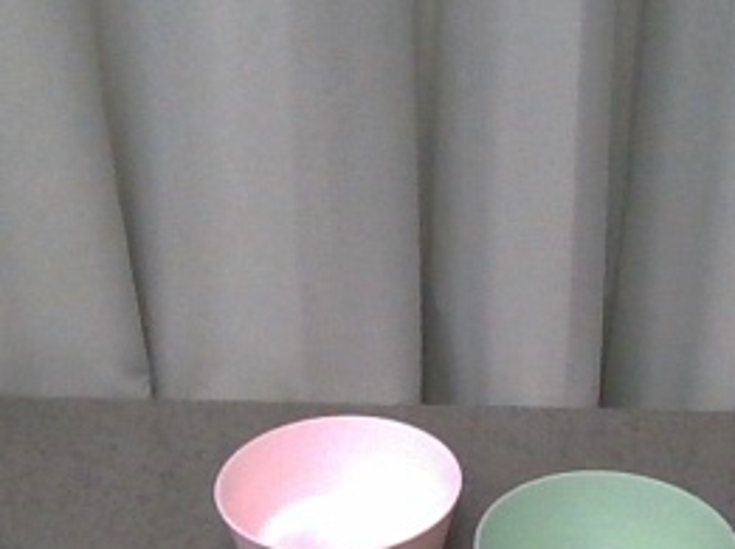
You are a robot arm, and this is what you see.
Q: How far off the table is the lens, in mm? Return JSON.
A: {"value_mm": 351}
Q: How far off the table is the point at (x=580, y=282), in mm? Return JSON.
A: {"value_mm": 82}
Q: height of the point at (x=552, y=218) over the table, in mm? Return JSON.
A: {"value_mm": 122}
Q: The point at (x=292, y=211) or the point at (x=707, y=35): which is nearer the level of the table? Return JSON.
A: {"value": "point at (x=292, y=211)"}
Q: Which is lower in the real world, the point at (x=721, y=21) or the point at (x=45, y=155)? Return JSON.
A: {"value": "point at (x=45, y=155)"}
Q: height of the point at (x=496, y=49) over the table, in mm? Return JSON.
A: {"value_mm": 216}
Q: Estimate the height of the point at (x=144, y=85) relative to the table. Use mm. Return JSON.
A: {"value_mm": 195}
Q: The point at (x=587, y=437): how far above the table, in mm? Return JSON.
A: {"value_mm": 0}
